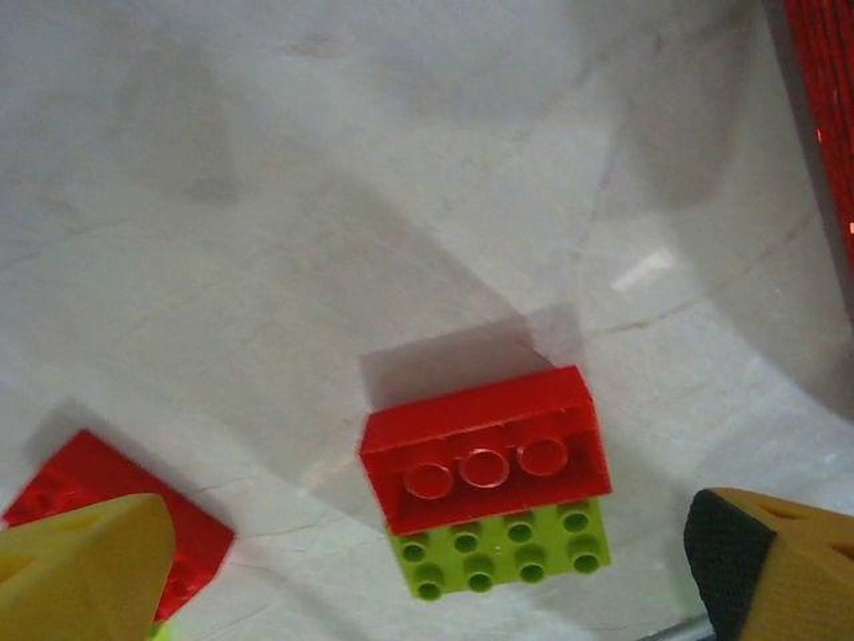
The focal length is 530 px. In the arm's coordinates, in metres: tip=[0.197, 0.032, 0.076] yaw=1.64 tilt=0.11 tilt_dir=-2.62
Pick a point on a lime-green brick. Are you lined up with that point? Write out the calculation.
Lime-green brick: pixel (501, 553)
Spot straight below the gripper: (438, 361)
Offset right in the picture: about 0.019 m
Offset up in the picture: about -0.056 m
Picture right, in the arm's axes = (cos(yaw), sin(yaw)) = (cos(1.64), sin(1.64)) = (-0.069, 0.998)
Picture up, in the arm's axes = (-sin(yaw), cos(yaw)) = (-0.998, -0.069)
Move = offset right * picture right + offset up * picture up = 0.019 * (-0.069, 0.998) + (-0.056) * (-0.998, -0.069) = (0.055, 0.023) m
Goal = tip + move = (0.197, 0.032) + (0.055, 0.023) = (0.252, 0.055) m
Length of the move = sqrt(0.055^2 + 0.023^2) = 0.060 m
Lined up (within 0.02 m)? 0.060 >= 0.02, so no
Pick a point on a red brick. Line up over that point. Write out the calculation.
Red brick: pixel (483, 448)
Spot straight below the gripper: (438, 361)
Offset right in the picture: about 0.013 m
Offset up in the picture: about -0.016 m
Picture right, in the arm's axes = (cos(yaw), sin(yaw)) = (cos(1.64), sin(1.64)) = (-0.069, 0.998)
Picture up, in the arm's axes = (-sin(yaw), cos(yaw)) = (-0.998, -0.069)
Move = offset right * picture right + offset up * picture up = 0.013 * (-0.069, 0.998) + (-0.016) * (-0.998, -0.069) = (0.015, 0.014) m
Goal = tip + move = (0.197, 0.032) + (0.015, 0.014) = (0.212, 0.046) m
Length of the move = sqrt(0.015^2 + 0.014^2) = 0.021 m
Already lined up (within 0.02 m)? 0.021 >= 0.02, so no
